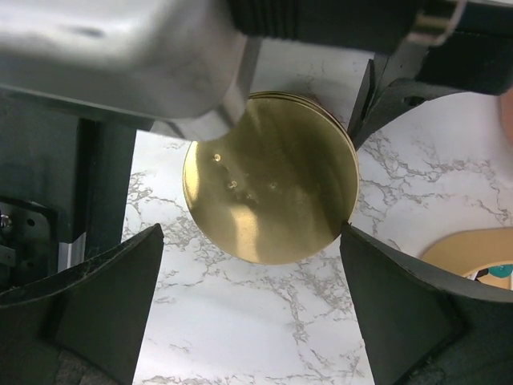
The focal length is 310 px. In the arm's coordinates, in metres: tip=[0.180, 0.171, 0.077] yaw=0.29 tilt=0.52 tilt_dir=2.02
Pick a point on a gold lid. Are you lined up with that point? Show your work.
Gold lid: at (271, 188)
Going straight down, the gripper lands at: (251, 235)
Error right in the image ~ 0.009 m
Error up in the image ~ 0.023 m
Image right, in the arm's axes = (cos(yaw), sin(yaw)) = (cos(0.29), sin(0.29)) = (0.958, 0.286)
Image up, in the arm's axes = (-sin(yaw), cos(yaw)) = (-0.286, 0.958)
Move = error right * image right + error up * image up = 0.009 * (0.958, 0.286) + 0.023 * (-0.286, 0.958) = (0.002, 0.025) m
Target = tip + move = (0.180, 0.171) + (0.002, 0.025) = (0.182, 0.196) m
Distance to move = sqrt(0.002**2 + 0.025**2) = 0.025 m
Lined up (within 0.02 m)? 0.025 >= 0.02, so no
